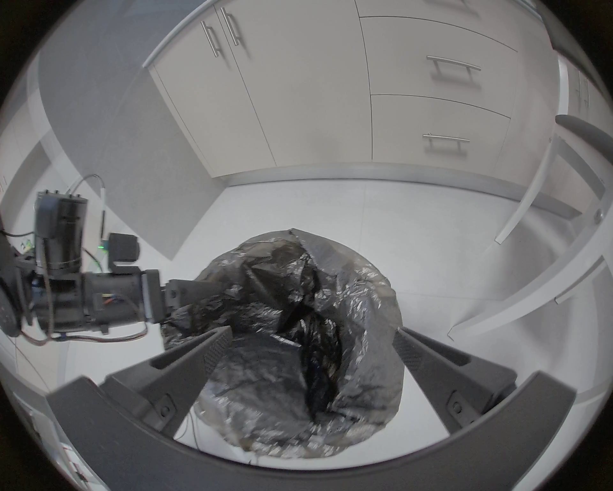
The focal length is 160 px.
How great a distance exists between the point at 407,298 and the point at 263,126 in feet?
2.284

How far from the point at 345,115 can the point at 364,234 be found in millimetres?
368

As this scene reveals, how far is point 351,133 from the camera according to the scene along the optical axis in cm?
45.2

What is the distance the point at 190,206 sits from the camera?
0.696 m

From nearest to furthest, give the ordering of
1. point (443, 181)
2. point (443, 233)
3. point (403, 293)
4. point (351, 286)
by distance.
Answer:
point (351, 286)
point (403, 293)
point (443, 233)
point (443, 181)

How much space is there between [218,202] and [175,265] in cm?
40.2

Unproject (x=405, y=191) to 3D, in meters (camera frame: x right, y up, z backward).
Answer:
(0.374, 0.208, -0.550)

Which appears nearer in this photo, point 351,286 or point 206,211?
point 351,286

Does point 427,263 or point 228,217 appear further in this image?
point 228,217

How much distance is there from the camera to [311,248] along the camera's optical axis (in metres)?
0.186

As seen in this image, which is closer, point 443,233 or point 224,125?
point 443,233

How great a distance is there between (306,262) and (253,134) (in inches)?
23.41

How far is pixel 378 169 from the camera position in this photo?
576 millimetres

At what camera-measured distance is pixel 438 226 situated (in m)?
0.433

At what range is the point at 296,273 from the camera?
20.0 centimetres

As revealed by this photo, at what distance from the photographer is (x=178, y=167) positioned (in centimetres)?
59.3

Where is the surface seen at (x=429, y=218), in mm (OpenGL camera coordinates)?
(403, 92, -459)

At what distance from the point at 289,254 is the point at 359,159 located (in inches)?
19.48

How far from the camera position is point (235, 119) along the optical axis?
493 mm

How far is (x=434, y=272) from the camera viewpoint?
0.363 meters

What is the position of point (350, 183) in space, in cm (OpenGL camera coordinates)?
(18.3, 25.6, -64.2)

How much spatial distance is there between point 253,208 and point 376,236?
0.513 meters

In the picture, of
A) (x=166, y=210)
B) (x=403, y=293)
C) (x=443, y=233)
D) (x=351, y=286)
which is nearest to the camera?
(x=351, y=286)
